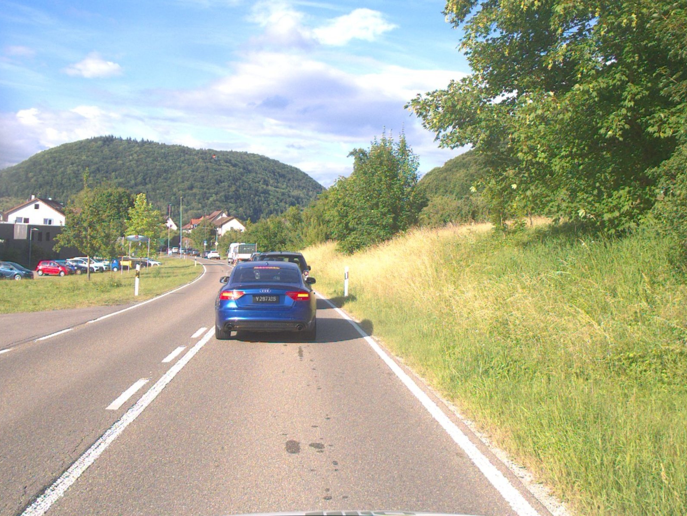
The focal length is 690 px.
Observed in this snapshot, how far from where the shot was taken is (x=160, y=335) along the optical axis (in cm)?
1295

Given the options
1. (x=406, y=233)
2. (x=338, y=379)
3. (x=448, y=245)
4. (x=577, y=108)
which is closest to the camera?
(x=338, y=379)

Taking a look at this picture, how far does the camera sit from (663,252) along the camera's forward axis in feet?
39.1

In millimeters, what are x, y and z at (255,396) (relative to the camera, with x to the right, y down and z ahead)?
(-953, 1421, 7454)

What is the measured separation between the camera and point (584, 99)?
13.3 m

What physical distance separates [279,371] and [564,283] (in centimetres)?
638

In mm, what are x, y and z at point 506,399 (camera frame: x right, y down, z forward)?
(1513, 1252, 6505)

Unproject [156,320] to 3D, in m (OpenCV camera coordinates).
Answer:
(-4.29, 1.37, 15.84)

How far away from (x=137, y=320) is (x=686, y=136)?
11506 mm

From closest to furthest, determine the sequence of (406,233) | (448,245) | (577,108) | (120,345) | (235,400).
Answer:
(235,400) → (120,345) → (577,108) → (448,245) → (406,233)

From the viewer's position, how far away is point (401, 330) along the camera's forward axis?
514 inches

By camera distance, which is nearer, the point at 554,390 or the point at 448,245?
the point at 554,390

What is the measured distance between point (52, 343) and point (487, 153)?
10.7 metres

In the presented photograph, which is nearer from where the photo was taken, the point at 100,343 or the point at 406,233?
the point at 100,343

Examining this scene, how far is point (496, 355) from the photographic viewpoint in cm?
872

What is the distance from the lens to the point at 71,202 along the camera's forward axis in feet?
155

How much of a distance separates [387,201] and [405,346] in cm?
3380

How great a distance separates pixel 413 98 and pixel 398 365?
762cm

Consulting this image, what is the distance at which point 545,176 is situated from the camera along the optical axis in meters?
16.8

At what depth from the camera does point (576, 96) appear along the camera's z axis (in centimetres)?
1266

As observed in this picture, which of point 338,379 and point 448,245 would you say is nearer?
point 338,379

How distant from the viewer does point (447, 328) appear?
1324 cm

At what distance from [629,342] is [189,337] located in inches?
301
